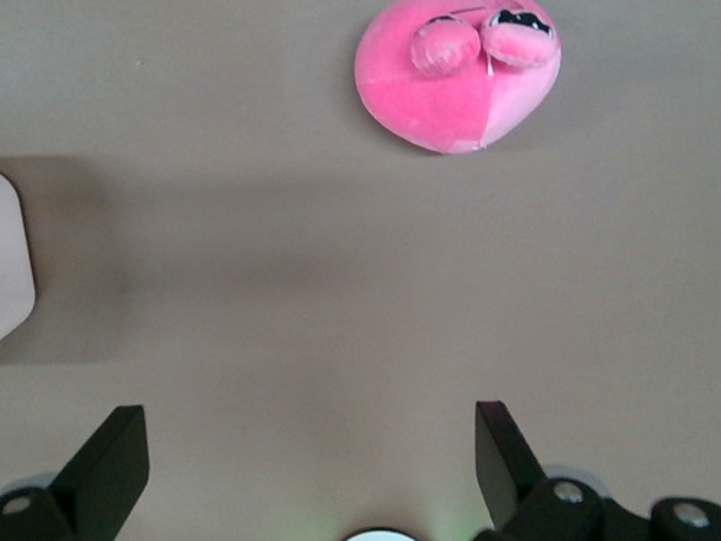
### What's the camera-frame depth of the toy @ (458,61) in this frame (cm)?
About 40.0 cm

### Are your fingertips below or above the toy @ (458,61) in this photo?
Below

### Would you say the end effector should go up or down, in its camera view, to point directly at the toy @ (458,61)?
Up

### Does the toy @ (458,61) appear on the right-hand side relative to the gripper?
Yes

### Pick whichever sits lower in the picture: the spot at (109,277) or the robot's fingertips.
The robot's fingertips

